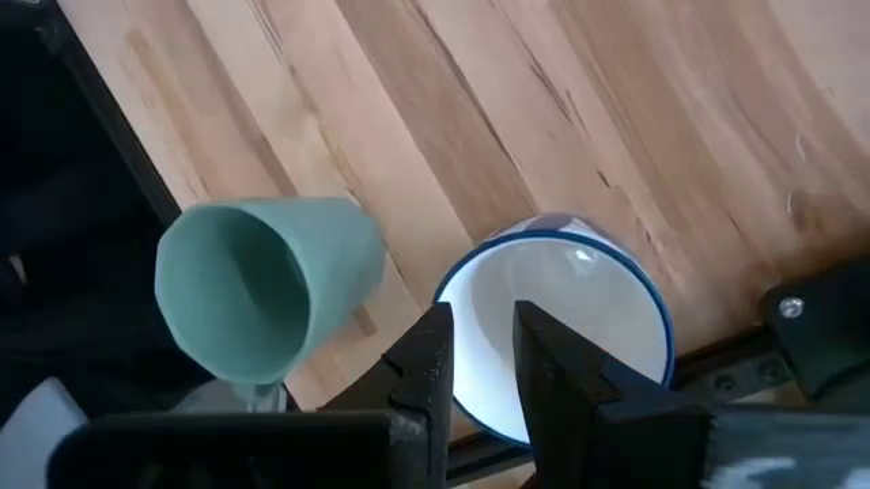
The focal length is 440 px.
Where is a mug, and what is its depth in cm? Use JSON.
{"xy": [269, 262], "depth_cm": 27.5}
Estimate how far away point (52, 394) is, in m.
0.43
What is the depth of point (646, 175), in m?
0.23
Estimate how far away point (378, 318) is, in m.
0.29
